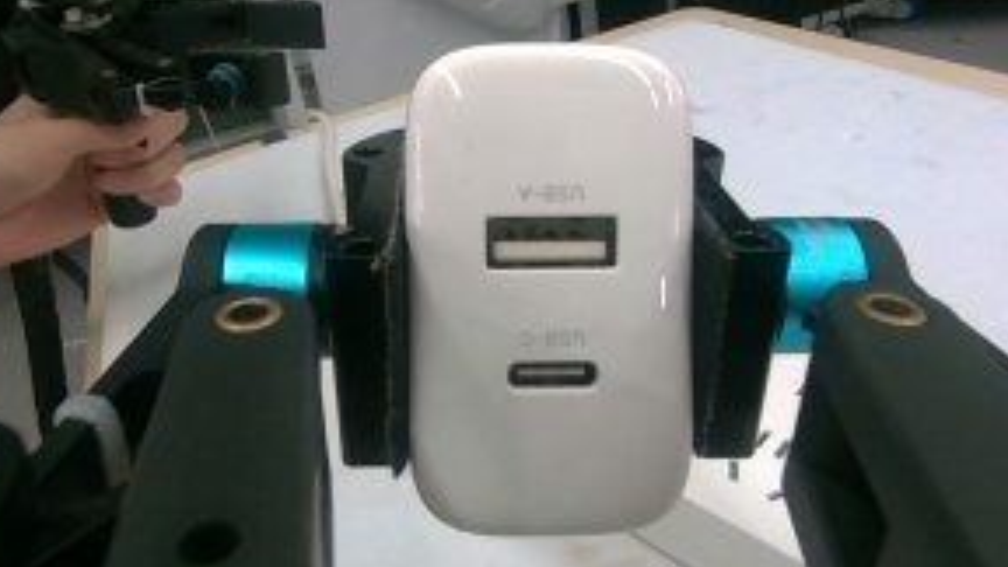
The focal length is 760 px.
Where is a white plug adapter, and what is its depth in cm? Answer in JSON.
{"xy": [551, 124], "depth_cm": 8.5}
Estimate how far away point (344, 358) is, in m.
0.085
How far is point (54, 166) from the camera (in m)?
0.337
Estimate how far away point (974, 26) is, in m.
2.435
